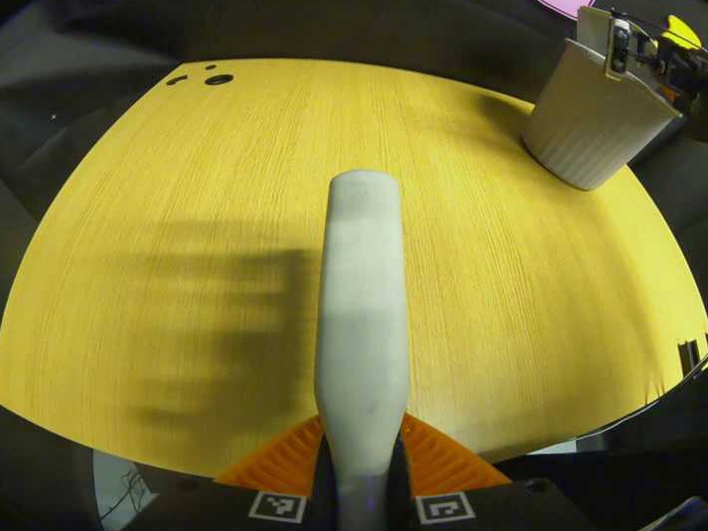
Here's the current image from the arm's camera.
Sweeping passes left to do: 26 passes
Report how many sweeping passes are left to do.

There are 26 passes left to do.

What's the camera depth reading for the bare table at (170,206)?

roughly 28.6 centimetres

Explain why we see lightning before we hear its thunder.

Light travels much faster than sound, so the flash reaches us first.

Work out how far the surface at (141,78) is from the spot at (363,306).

roughly 76.1 centimetres

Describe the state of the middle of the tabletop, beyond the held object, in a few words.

Clear, with only shadows on it.

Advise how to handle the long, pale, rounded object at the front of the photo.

Grip it firmly and keep it steady.

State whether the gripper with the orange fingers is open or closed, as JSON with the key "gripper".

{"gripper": "closed"}

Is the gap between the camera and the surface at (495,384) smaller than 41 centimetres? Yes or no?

yes

